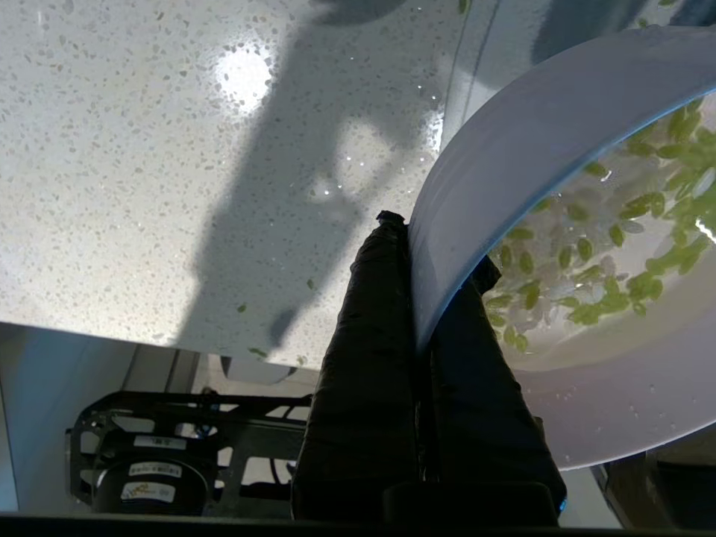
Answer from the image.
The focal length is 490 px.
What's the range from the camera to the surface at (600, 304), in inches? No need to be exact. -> 6
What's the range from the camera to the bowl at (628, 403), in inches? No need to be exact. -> 7
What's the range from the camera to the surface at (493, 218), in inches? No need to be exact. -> 3
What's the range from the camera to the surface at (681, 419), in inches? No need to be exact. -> 6
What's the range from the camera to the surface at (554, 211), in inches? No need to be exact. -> 6
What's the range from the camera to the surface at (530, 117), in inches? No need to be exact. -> 4
